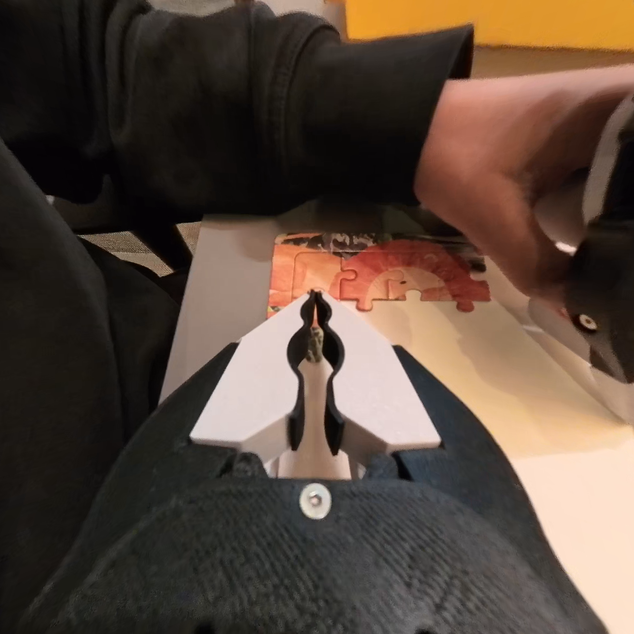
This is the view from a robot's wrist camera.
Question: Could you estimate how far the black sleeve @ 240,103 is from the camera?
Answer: 15 cm

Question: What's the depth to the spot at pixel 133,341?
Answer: 18 cm

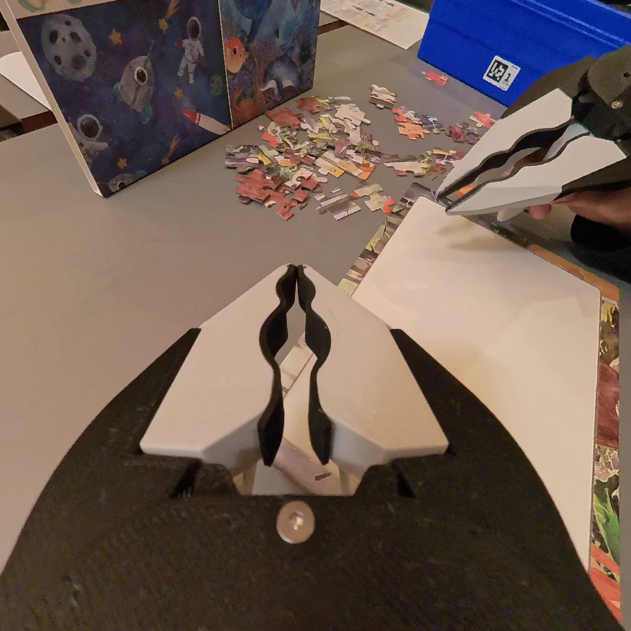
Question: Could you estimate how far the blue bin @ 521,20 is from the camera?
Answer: 41 cm

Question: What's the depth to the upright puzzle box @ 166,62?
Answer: 23 cm

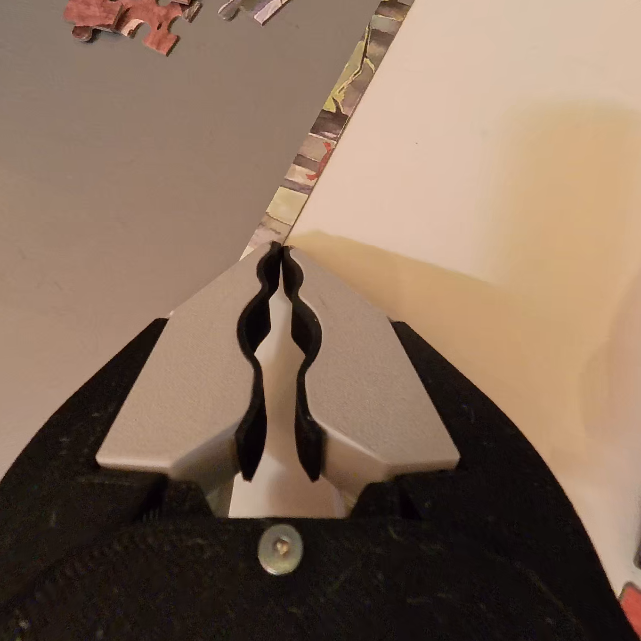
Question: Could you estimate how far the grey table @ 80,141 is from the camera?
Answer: 15 cm

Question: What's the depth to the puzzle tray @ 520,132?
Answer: 16 cm

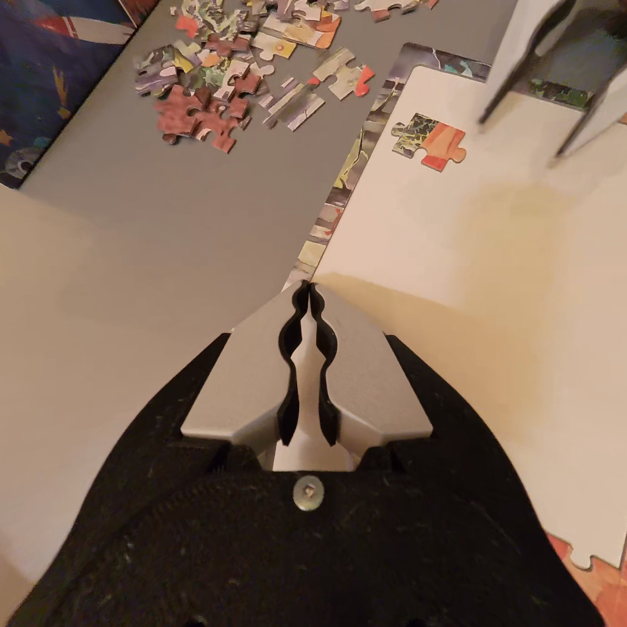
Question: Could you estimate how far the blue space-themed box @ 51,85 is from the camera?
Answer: 17 cm

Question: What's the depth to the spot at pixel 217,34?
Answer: 19 cm

